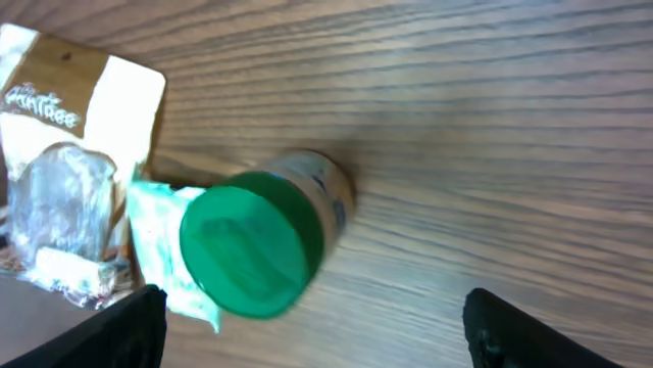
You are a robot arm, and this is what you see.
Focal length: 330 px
Describe the packet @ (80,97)'s position with the gripper's fingertips as the reference point: three values x, y, z in inches, camera axes x right, y down, z forward. (-6.8, -3.7, 5.4)
Please report the offset of the smooth green plastic lid from the fingertips as a signed x, y, z triple in inches along the camera axes x right, y down, z forward. (-1.2, 0.0, 1.9)
